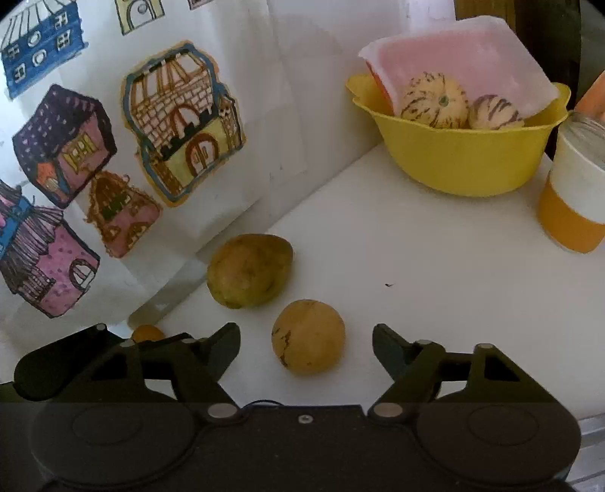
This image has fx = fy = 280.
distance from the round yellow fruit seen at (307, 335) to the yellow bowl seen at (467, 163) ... 7 inches
